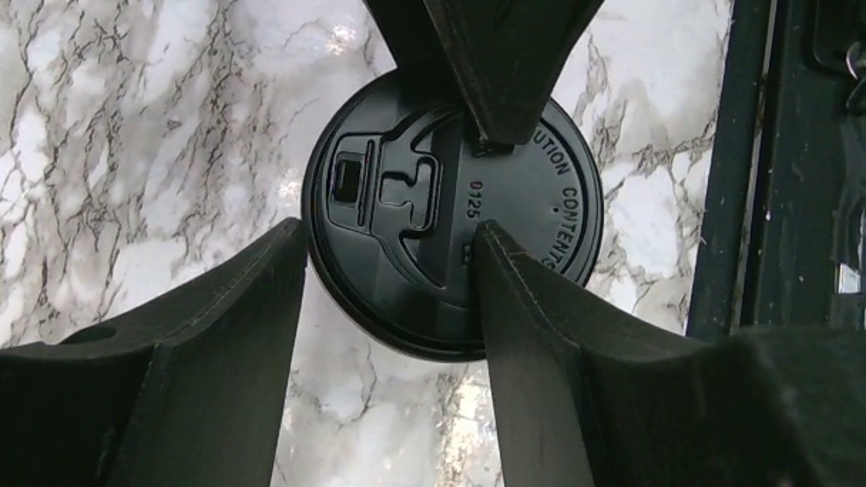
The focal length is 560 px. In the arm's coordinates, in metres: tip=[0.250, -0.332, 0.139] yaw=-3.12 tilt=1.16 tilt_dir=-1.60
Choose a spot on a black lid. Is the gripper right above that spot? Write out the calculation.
Black lid: at (402, 185)
Spot straight below the gripper: (388, 237)
Gap right in the picture ≈ 0.003 m
Gap up in the picture ≈ 0.015 m
Picture right, in the arm's axes = (cos(yaw), sin(yaw)) = (cos(-3.12), sin(-3.12)) = (-1.000, -0.022)
Picture up, in the arm's axes = (-sin(yaw), cos(yaw)) = (0.022, -1.000)
Move = gap right * picture right + gap up * picture up = 0.003 * (-1.000, -0.022) + 0.015 * (0.022, -1.000) = (-0.003, -0.015) m
Target = tip + move = (0.250, -0.332) + (-0.003, -0.015) = (0.247, -0.347) m
Distance to move = sqrt((-0.003)^2 + (-0.015)^2) = 0.015 m
Lined up (within 0.02 m)? 0.015 < 0.02, so yes
